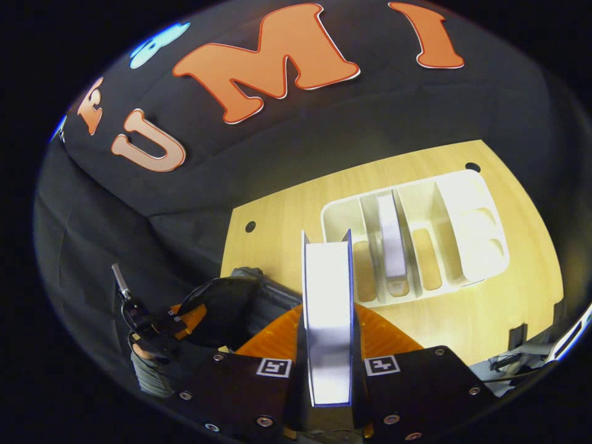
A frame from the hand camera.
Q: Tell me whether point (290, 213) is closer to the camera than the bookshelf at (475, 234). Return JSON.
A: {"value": false}
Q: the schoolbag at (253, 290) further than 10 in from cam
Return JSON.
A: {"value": true}
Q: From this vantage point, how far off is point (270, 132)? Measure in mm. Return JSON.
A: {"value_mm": 522}
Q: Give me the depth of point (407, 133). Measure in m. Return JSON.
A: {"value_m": 0.496}
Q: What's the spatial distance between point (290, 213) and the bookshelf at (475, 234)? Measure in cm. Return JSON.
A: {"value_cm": 60.0}
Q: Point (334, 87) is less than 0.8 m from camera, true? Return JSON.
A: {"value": true}
